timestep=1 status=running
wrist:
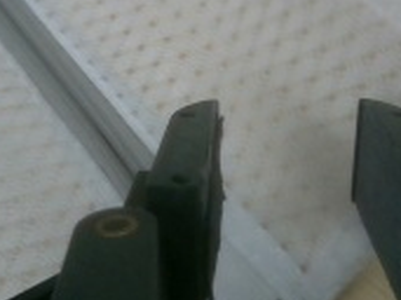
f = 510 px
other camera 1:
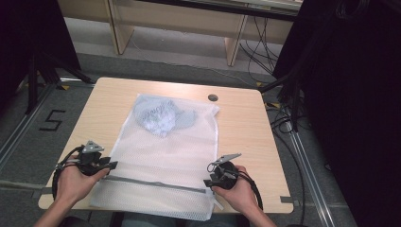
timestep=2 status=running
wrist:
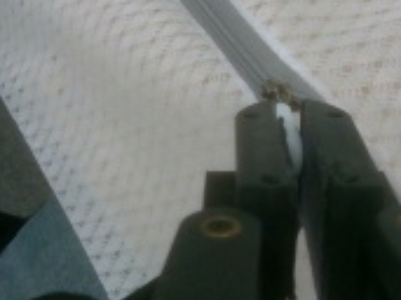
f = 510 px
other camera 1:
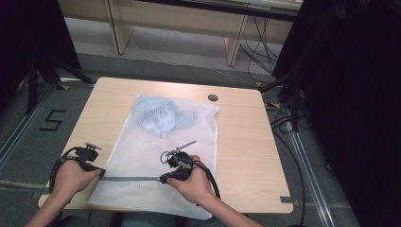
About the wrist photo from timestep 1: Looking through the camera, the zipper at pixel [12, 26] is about 0.18m away.
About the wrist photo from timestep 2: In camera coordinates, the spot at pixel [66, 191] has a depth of 0.20m.
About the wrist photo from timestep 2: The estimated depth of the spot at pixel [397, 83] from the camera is 0.16m.
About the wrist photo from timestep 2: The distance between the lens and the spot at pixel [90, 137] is 0.20m.
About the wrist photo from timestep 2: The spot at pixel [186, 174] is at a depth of 0.18m.
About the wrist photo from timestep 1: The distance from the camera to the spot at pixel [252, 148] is 0.15m.
